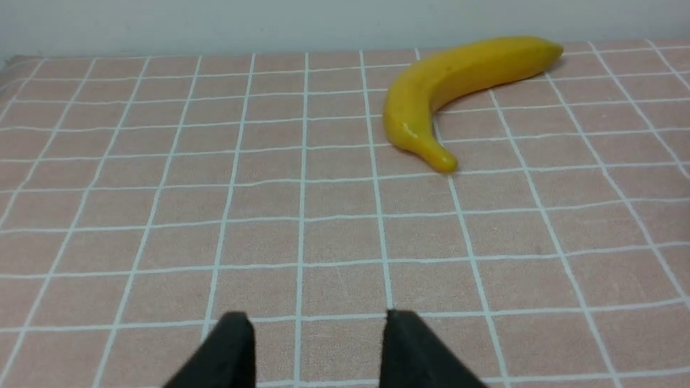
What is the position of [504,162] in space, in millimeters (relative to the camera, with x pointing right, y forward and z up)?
(100, 411, 20)

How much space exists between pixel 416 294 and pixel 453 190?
3.46 inches

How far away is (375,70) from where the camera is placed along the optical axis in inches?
20.11

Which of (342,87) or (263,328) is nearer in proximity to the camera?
(263,328)

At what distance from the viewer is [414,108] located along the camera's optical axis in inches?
16.65

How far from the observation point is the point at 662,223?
1.195ft

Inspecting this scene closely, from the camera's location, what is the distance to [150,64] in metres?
0.534

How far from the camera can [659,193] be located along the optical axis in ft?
1.258

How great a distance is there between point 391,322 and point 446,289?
226mm

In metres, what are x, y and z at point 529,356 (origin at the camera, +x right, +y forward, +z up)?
(0.084, 0.298, -0.074)

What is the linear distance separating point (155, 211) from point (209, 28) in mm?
219

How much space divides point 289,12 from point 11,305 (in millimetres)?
321

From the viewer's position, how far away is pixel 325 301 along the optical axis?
1.065 ft

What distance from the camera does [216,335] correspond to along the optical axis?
102 mm

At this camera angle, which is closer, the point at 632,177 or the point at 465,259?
the point at 465,259

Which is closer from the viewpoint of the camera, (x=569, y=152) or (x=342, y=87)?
(x=569, y=152)

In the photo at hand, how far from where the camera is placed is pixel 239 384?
0.092 m

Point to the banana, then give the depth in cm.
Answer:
(458, 77), 45.7 cm
